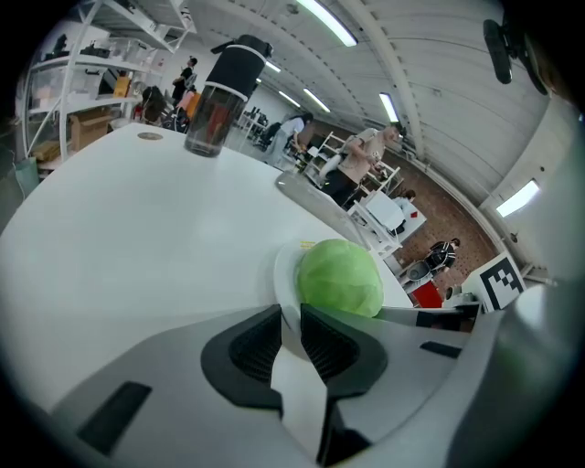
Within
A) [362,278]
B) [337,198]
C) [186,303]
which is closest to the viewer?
[186,303]

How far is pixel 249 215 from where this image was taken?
7.82 inches

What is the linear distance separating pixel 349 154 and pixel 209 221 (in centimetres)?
190.4

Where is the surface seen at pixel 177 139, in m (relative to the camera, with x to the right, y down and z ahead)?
(-0.262, -0.222, 0.228)

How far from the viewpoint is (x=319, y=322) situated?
3.16 inches

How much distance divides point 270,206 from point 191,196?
0.13m

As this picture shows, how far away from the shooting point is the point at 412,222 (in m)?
2.39

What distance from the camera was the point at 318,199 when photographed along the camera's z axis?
470mm

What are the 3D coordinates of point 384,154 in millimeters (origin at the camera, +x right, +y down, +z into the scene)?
(2780, -2406, 3309)

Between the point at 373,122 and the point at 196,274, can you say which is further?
the point at 373,122

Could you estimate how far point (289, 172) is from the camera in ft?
1.66

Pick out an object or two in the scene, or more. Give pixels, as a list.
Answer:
- cabbage [340,280]

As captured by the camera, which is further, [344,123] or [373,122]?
[344,123]

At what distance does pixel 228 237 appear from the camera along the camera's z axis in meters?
0.15

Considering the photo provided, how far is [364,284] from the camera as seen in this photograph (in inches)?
4.36

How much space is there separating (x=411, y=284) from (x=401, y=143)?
3.51 meters

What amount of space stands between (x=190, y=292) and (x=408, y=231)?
3506 millimetres

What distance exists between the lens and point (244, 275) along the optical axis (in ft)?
0.42
